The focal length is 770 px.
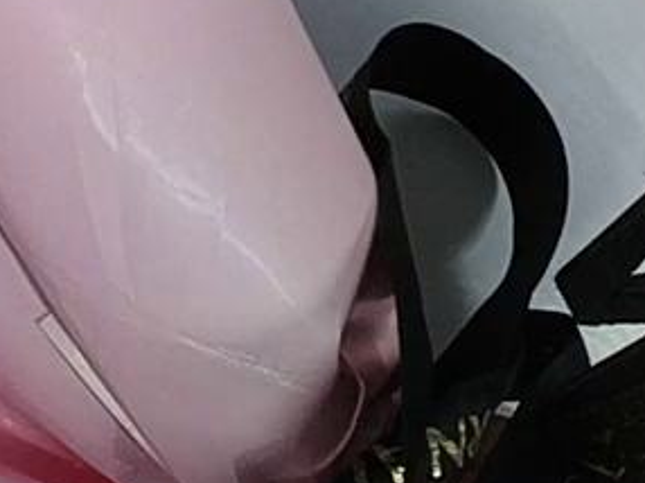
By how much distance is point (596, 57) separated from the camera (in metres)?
0.22

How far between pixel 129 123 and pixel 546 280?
0.477ft

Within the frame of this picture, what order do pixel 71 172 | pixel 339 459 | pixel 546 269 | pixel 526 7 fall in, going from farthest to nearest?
pixel 526 7 → pixel 546 269 → pixel 339 459 → pixel 71 172

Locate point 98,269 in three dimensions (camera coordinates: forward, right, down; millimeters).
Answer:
(105, -31, 4)

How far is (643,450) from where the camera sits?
0.458 ft

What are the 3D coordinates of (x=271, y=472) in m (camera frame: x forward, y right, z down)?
(0.121, -0.009, 0.037)

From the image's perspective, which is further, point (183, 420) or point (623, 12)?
point (623, 12)

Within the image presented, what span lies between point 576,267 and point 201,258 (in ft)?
0.37

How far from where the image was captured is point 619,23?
0.743ft

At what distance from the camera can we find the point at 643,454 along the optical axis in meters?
0.14

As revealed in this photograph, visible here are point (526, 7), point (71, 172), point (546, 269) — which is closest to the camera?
point (71, 172)

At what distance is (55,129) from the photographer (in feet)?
0.32

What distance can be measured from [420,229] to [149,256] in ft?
0.36

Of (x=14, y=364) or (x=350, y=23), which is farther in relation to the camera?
(x=350, y=23)

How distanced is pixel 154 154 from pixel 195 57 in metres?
0.01

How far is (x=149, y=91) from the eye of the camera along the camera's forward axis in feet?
0.32

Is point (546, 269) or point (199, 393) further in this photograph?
point (546, 269)

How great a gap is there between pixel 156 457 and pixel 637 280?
124 millimetres

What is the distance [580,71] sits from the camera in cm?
22.0

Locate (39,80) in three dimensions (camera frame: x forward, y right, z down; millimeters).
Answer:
(95, -37, -20)

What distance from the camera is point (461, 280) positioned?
0.668 feet

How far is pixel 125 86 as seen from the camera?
9.5 cm
